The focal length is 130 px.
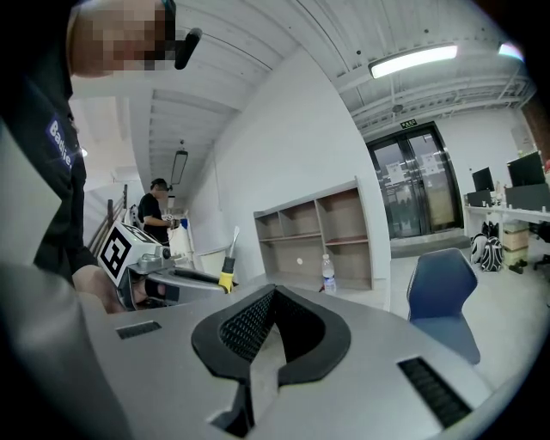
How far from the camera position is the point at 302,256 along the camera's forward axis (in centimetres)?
99.6

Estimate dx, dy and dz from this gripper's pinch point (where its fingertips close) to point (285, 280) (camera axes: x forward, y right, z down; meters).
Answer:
(0.838, 0.080, 0.407)

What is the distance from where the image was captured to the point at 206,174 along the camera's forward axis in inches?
90.15

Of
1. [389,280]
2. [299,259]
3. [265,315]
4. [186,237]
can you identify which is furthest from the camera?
[186,237]

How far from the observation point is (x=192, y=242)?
3.77 m

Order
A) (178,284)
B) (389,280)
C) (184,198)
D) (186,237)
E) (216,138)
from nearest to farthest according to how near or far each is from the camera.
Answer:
(178,284), (389,280), (216,138), (184,198), (186,237)

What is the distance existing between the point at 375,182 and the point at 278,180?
0.72 meters

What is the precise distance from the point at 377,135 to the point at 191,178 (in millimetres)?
4582

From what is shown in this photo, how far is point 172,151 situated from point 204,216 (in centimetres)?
142.4

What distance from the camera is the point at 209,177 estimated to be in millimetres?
2182

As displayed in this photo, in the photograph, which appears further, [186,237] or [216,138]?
[186,237]

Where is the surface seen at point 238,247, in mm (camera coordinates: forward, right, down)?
(1654, -496, 347)

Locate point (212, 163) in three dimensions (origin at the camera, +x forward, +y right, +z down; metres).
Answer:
(2.055, -1.120, -1.006)

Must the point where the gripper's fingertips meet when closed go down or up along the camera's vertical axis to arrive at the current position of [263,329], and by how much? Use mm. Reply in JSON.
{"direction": "down", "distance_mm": 29}

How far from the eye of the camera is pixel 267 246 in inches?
46.70

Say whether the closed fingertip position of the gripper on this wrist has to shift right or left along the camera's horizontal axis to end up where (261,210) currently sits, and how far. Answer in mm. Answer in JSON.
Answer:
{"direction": "left", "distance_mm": 134}

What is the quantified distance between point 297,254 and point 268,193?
59.5cm

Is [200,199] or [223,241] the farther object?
[200,199]

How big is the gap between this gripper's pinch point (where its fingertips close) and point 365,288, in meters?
0.75

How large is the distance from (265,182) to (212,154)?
1.58m

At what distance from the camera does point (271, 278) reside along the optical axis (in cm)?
105.2

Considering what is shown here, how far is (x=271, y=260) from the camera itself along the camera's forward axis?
119.3 centimetres

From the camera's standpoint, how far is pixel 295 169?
3.111 feet

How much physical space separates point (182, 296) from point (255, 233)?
1249mm

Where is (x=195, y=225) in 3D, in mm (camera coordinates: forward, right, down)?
(3212, -2197, 133)

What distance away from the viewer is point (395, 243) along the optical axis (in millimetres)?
2303

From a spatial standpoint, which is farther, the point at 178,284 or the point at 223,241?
the point at 223,241
